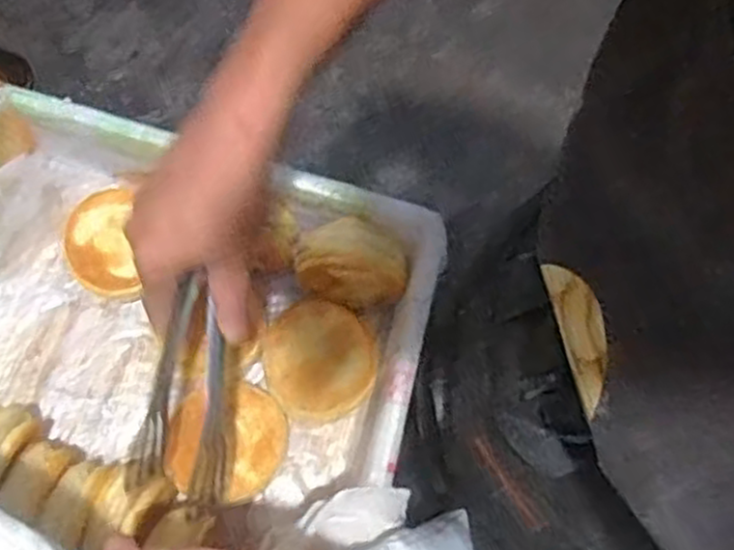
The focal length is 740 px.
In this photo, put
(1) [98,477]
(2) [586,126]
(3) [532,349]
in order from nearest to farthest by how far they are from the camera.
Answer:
(2) [586,126], (3) [532,349], (1) [98,477]

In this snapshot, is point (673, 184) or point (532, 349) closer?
point (673, 184)

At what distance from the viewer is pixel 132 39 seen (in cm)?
166.8

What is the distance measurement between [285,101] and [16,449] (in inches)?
13.55

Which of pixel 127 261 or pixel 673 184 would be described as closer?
pixel 673 184

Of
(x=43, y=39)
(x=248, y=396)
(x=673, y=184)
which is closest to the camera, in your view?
(x=673, y=184)

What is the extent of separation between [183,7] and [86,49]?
0.25 m

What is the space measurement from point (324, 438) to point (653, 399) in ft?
1.26

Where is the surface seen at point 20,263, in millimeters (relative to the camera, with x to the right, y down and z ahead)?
(-323, -10, 663)

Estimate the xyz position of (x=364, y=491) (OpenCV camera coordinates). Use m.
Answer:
(-0.005, 0.150, 0.547)

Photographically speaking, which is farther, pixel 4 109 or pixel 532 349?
pixel 4 109

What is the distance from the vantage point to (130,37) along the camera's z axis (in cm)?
167.1

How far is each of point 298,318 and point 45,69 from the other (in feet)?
4.14

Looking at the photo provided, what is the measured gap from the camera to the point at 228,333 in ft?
1.62

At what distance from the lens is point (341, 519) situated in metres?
0.54

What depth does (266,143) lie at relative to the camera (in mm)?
430

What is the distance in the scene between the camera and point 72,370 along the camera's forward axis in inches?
25.86

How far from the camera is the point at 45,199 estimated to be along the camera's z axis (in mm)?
666

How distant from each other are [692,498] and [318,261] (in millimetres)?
362

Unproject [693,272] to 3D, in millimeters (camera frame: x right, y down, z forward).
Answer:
(121, -2, 297)

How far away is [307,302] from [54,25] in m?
1.35

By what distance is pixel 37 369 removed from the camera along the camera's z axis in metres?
0.66

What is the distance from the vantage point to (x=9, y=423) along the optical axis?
558 millimetres
